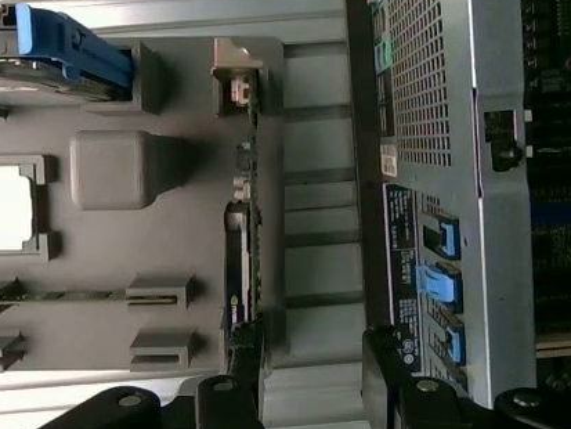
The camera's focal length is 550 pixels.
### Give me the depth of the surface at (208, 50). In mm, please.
328 mm.

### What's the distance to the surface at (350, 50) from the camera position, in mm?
318 mm.

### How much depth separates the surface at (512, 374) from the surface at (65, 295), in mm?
147 mm.

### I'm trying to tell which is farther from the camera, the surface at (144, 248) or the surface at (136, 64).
The surface at (144, 248).

